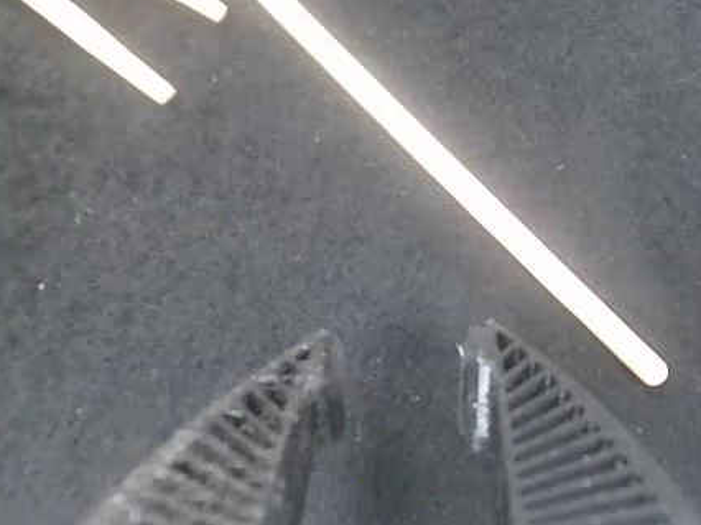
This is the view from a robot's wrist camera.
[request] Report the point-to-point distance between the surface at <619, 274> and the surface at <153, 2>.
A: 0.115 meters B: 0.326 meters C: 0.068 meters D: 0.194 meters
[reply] A
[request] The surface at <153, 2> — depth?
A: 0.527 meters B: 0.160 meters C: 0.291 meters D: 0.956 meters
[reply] B
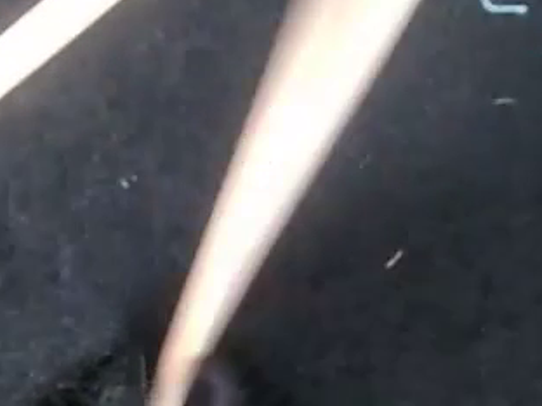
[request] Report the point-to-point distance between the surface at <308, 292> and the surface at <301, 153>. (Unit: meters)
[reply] 0.021 meters
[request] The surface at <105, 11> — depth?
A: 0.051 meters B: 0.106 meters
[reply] B
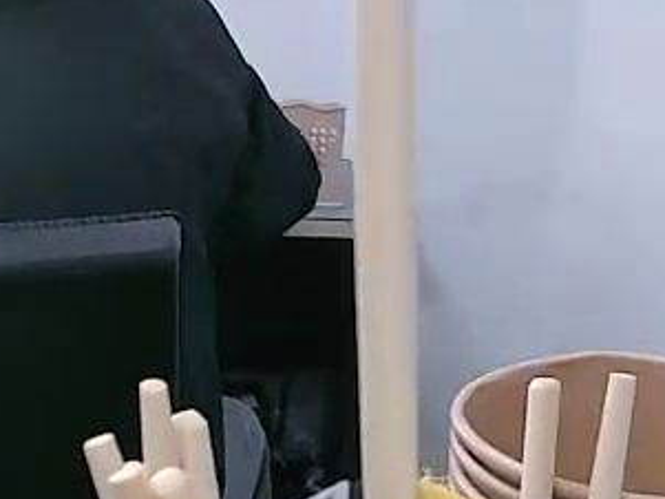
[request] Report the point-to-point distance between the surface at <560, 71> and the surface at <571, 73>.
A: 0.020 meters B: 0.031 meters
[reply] A
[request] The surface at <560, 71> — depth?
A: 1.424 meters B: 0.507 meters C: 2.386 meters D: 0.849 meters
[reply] A
